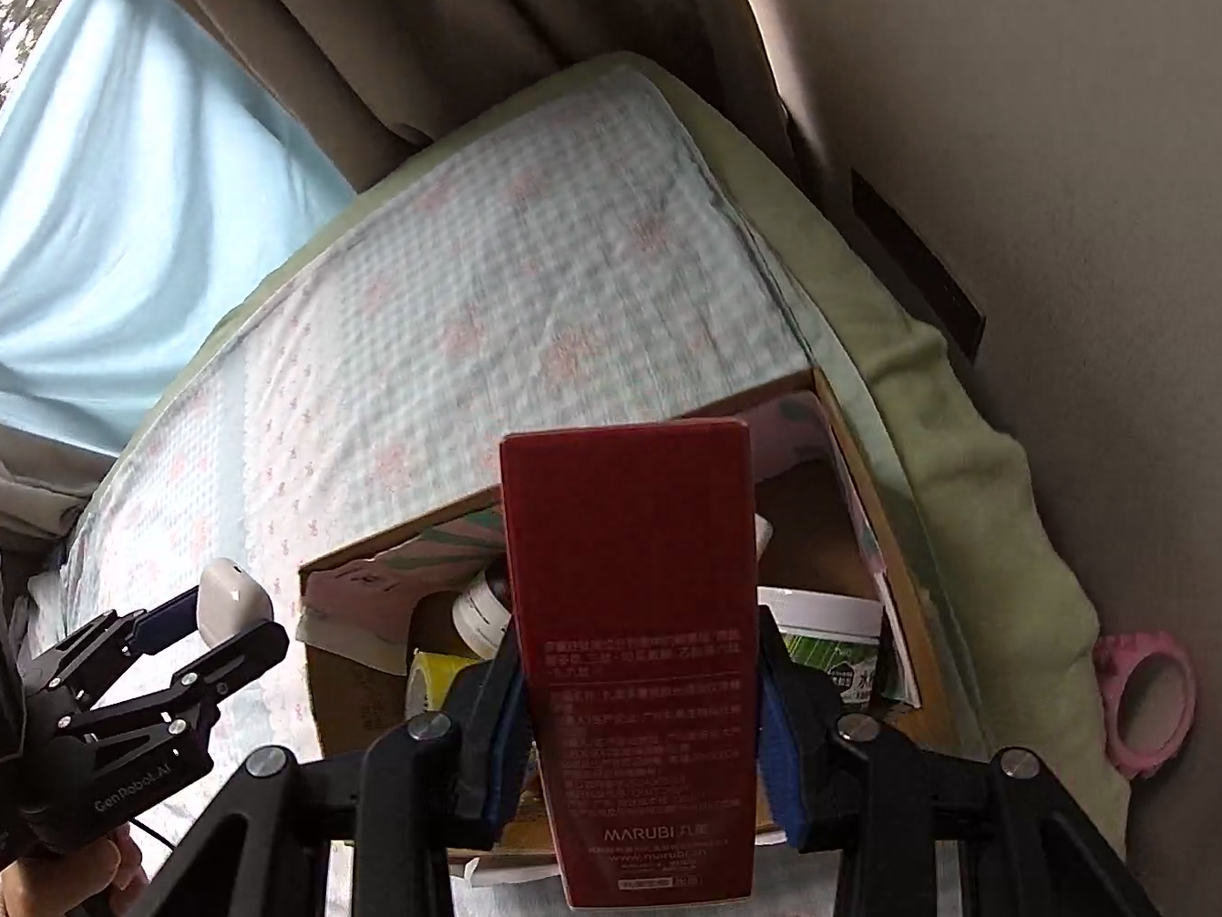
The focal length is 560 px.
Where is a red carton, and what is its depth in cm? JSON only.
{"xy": [630, 529], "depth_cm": 9.4}
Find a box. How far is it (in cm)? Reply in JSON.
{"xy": [832, 540], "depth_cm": 28.1}
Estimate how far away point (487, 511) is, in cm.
26.8
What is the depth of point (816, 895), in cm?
22.9
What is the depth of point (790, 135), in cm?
70.3
